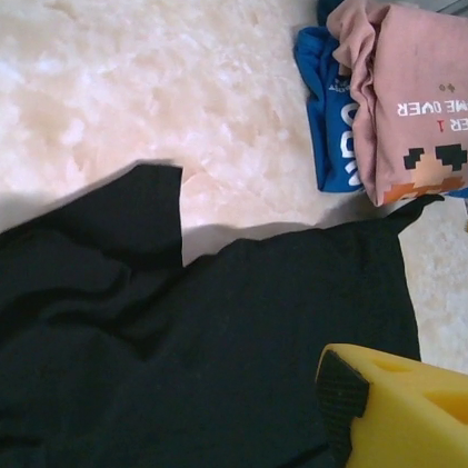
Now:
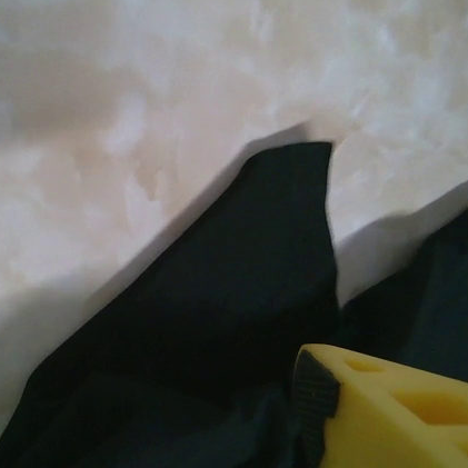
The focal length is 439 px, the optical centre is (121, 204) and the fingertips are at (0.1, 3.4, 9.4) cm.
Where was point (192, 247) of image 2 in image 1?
[97, 198]
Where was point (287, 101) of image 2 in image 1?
[162, 145]
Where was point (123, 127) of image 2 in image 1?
[72, 133]
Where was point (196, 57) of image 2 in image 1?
[114, 112]
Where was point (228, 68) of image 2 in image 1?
[131, 121]
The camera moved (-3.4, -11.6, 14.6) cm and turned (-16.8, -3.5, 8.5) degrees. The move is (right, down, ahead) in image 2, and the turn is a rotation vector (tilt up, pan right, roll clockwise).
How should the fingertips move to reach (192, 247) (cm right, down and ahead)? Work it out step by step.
Same point in image 1: (97, 198)
Lens distortion: small
Without the rotation = (97, 198) rotated by (16.8, 3.5, -8.5) degrees = (113, 67)
Disparity in y = 67 − 247 = -180 px
Pixels from centre = 67 − 204 = -137 px
Depth = (focal length × move down − pixels from centre × move ahead) / disparity = (439 × (-11.6) − (-137) × 14.6) / (-180) = (-5092.4 − (-2000.2)) / (-180) = -3092.2 / (-180) = 17.2 cm
Right of the camera = (x − centre x) × depth / focal length = (192 − 121) × 17.2 / 439 = 2.8 cm
Down from the camera = (y − centre y) × depth / focal length = (247 − 204) × 17.2 / 439 = 1.7 cm
From the fingertips = (right, down, depth) − fingertips = (2.8, 1.7, 17.2) − (0.1, 3.4, 9.4) = (2.7, -1.7, 7.8) cm
Between the fingers? no
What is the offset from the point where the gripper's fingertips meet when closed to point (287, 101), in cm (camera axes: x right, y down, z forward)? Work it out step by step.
Same point in image 1: (162, 145)
Lens distortion: small
Without the rotation = (162, 145) rotated by (16.8, 3.5, -8.5) degrees = (174, -5)
Disparity in x = 174 − 287 = -113 px
Pixels from centre = 174 − 121 = 53 px
Depth = (focal length × move right − pixels from centre × move ahead) / disparity = (439 × (-3.4) − 53 × 14.6) / (-113) = (-1492.6 − 773.8) / (-113) = -2266.4 / (-113) = 20.1 cm
Right of the camera = (x − centre x) × depth / focal length = (287 − 121) × 20.1 / 439 = 7.6 cm
Down from the camera = (y − centre y) × depth / focal length = (101 − 204) × 20.1 / 439 = -4.7 cm
From the fingertips = (right, down, depth) − fingertips = (7.6, -4.7, 20.1) − (0.1, 3.4, 9.4) = (7.5, -8.1, 10.7) cm
Between the fingers? no
